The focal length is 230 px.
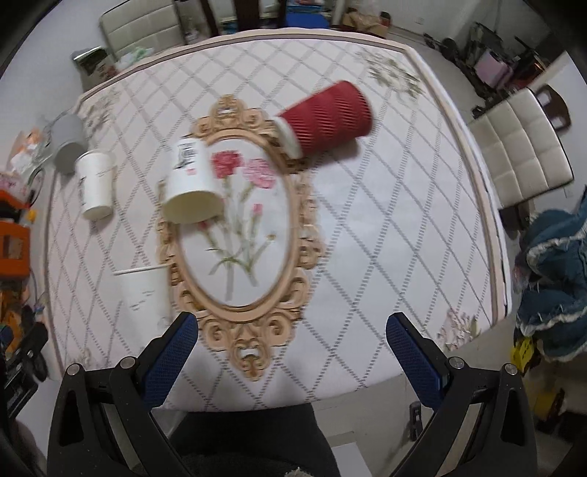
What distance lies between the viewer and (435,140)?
0.311 m

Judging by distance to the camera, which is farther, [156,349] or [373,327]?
[373,327]

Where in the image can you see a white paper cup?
(145, 293)

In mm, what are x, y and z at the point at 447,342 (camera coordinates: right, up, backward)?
(238, -143, -264)

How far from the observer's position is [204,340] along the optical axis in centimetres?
24.9

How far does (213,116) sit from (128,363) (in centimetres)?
34.2

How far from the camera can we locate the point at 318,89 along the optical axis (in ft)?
1.008

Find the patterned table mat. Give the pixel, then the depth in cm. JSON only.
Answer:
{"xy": [385, 228], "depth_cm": 28.1}

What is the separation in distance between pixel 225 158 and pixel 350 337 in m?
0.286

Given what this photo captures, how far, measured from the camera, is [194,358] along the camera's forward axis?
0.801 feet

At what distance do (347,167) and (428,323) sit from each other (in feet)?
0.819

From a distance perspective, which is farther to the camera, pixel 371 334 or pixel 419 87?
pixel 419 87

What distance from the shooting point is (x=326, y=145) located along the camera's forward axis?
25.5 centimetres

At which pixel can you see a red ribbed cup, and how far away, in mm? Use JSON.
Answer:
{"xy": [326, 117], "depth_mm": 225}

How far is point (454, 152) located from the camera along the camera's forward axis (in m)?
0.311

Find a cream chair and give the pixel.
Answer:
(520, 154)

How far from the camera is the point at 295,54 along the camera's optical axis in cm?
31.9

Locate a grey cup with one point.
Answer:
(68, 143)

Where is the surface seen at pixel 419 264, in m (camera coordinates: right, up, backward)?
(0.177, -0.022, -0.278)

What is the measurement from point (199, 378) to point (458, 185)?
0.499 meters

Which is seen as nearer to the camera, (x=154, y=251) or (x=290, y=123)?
(x=290, y=123)

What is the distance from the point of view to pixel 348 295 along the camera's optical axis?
266 mm
